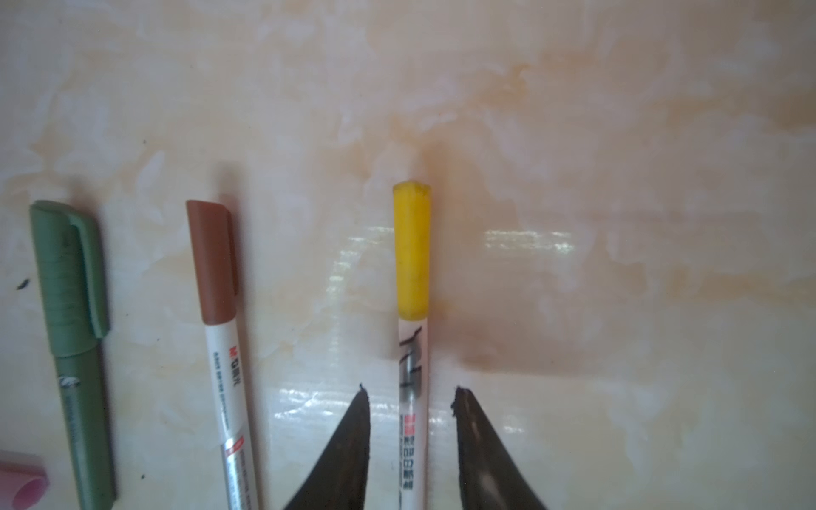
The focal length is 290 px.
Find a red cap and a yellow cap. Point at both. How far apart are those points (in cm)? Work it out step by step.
Red cap: pixel (208, 216), depth ≈ 9.9 cm
Yellow cap: pixel (409, 236), depth ≈ 9.0 cm
Difference across the image ≈ 7.0 cm
Depth difference = 9.9 - 9.0 = 0.9 cm
Straight-line distance = √(difference across the image² + depth difference²) = √(7.0² + 0.9²) = 7.1 cm
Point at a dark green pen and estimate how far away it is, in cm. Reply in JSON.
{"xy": [86, 422], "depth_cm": 12.4}
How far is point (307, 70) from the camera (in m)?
0.100
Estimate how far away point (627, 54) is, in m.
0.088
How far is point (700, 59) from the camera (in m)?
0.086
